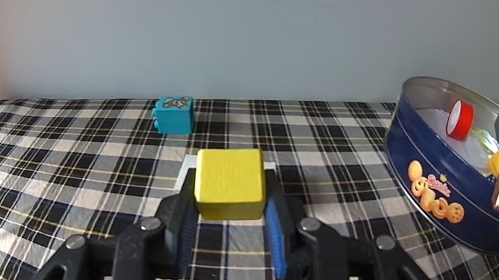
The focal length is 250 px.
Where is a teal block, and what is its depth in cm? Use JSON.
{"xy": [174, 114], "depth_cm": 26.2}
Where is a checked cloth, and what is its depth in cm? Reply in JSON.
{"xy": [32, 162], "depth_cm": 21.5}
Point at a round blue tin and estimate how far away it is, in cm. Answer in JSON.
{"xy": [440, 194], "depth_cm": 14.9}
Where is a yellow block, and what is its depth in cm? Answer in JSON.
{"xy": [229, 188], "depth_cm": 9.6}
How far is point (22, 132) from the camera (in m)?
0.257
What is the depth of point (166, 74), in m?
0.335
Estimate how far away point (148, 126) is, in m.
0.284
